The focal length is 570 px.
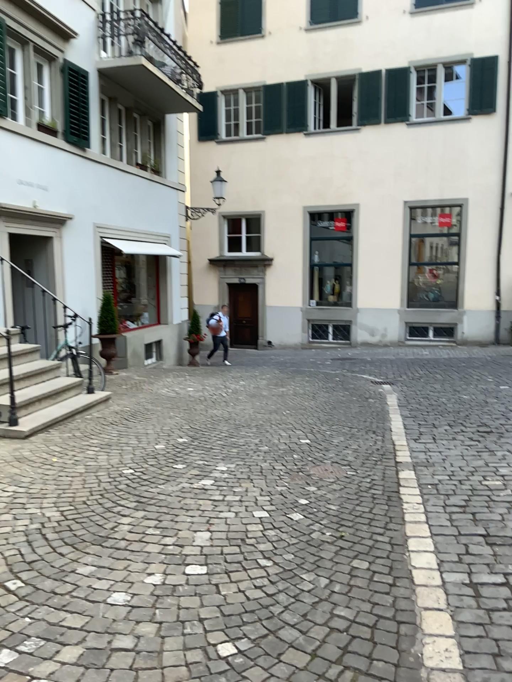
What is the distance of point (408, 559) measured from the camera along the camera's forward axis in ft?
10.1

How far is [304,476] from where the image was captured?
14.7 ft

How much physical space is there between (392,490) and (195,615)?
2101mm

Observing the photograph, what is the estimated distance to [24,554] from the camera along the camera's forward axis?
312 cm

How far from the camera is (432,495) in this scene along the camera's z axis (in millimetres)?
4059

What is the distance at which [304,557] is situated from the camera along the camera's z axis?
312 cm

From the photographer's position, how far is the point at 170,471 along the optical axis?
4.59m

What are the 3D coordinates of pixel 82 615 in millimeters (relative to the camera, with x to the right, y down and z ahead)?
(-776, 1231, 2518)

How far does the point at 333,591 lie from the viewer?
109 inches

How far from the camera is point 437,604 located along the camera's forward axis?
2631 millimetres

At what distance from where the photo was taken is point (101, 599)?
8.68 ft

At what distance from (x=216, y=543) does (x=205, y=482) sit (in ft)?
3.60

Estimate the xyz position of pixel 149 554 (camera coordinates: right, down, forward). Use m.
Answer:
(-0.59, 1.19, 3.12)

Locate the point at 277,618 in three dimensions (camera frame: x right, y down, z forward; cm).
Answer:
(9, 125, 253)
